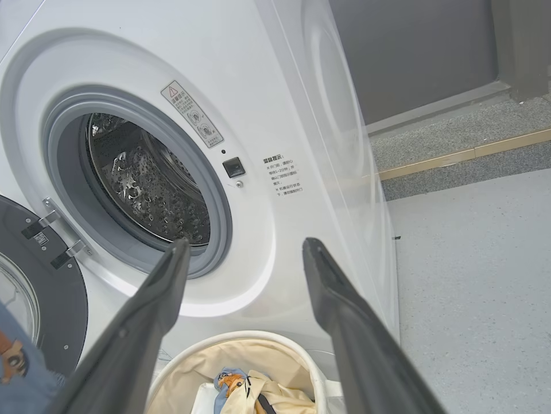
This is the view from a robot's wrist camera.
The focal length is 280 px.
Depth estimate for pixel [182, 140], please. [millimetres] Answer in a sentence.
From where the picture was taken, pixel [182, 140] is about 334 millimetres away.
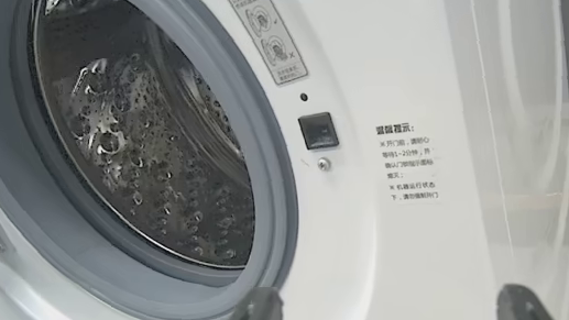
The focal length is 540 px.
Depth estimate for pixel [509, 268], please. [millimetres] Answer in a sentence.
From where the picture was taken, pixel [509, 268] is about 340 millimetres away.
